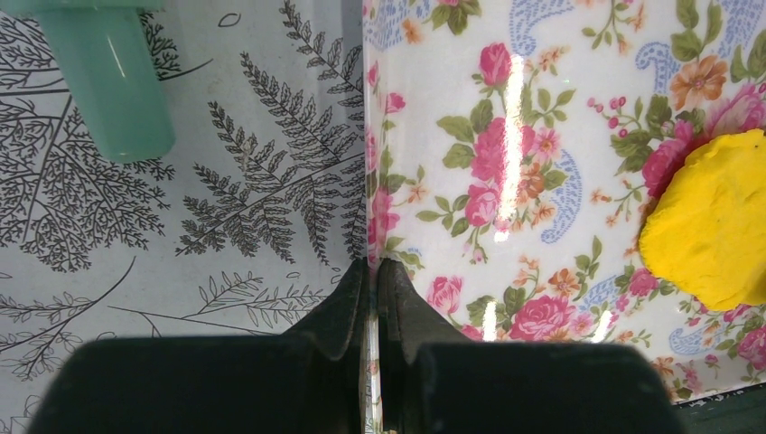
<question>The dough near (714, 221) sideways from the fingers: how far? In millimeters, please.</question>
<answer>148 millimeters right</answer>
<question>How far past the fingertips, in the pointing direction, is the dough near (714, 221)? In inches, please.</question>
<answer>1.1 inches</answer>
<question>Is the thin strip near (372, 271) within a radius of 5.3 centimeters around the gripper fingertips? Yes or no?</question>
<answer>yes</answer>
